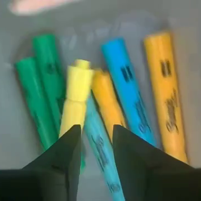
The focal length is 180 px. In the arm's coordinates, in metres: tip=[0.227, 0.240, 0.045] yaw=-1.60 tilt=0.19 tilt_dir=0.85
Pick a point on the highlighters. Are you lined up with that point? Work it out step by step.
Highlighters: at (166, 106)
Where the gripper would land: (100, 114)
Error right in the image ≈ 0.051 m
Error up in the image ≈ 0.006 m
Image right, in the arm's axes = (cos(yaw), sin(yaw)) = (cos(-1.60), sin(-1.60)) = (-0.029, -1.000)
Image up, in the arm's axes = (-sin(yaw), cos(yaw)) = (1.000, -0.029)
Move = error right × image right + error up × image up = 0.051 × (-0.029, -1.000) + 0.006 × (1.000, -0.029) = (0.005, -0.051) m
New position = tip + move = (0.227, 0.240) + (0.005, -0.051) = (0.232, 0.189) m
Length of the move = √(0.005² + (-0.051)²) = 0.051 m
Lined up (within 0.02 m)? 0.051 ≥ 0.02, so no
